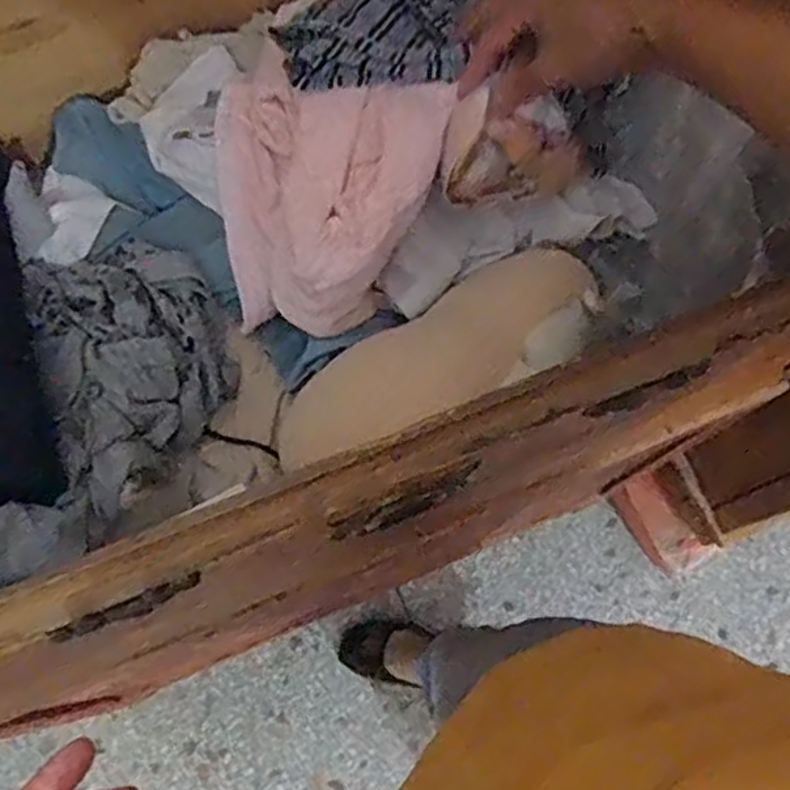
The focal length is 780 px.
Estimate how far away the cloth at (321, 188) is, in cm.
55.0
